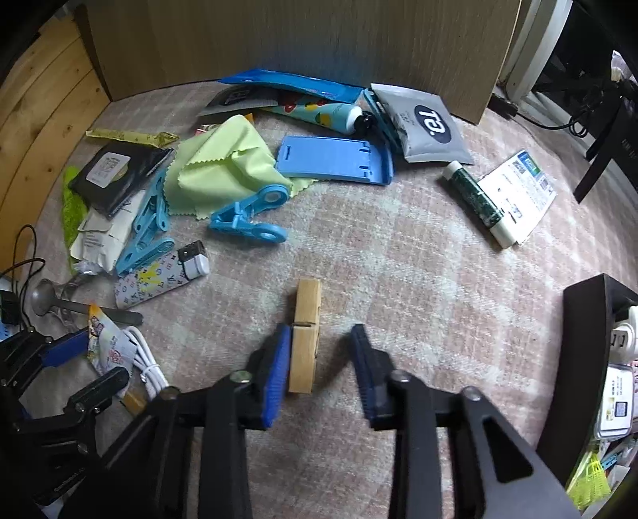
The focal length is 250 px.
* **z offset pixel column 335, row 60 from the mat located at column 419, row 280:** 1.3 inches
* **larger camera distance pixel column 158, row 131 or pixel column 508, row 331:** pixel column 158, row 131
* **the wooden clothespin located at column 305, row 337 ↔ the mat located at column 419, row 280 distance:** 2.7 inches
* **pixel column 309, row 299 z distance from camera:** 4.6 inches
* **distance camera to pixel column 483, row 208:** 5.0 inches
* **nearer the camera, pixel column 196, row 205 or the wooden clothespin located at column 305, row 337:** the wooden clothespin located at column 305, row 337
* **distance from camera to pixel column 528, row 275:** 4.8 inches
